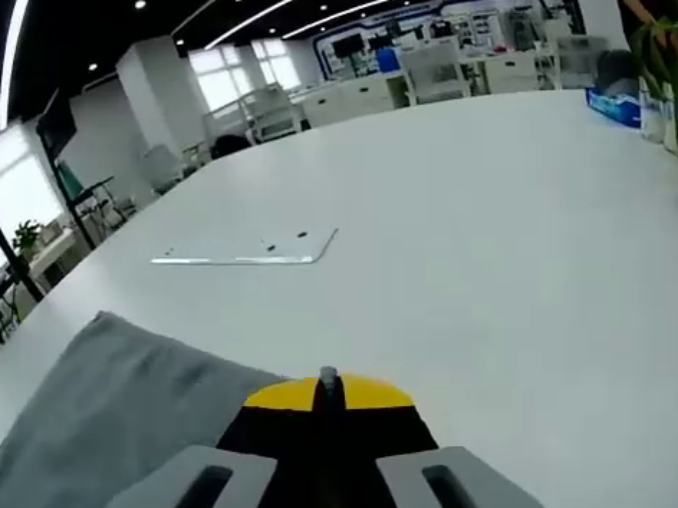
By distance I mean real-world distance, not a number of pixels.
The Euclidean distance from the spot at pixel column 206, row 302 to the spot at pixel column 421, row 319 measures 7.6 inches.
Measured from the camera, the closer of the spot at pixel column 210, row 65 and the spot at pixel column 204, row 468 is the spot at pixel column 204, row 468.
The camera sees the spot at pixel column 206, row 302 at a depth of 10.3 inches.
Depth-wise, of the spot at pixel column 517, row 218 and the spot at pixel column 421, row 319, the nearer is the spot at pixel column 421, row 319.
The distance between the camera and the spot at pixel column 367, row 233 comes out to 10.7 inches.
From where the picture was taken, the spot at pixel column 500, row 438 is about 4.0 inches away.
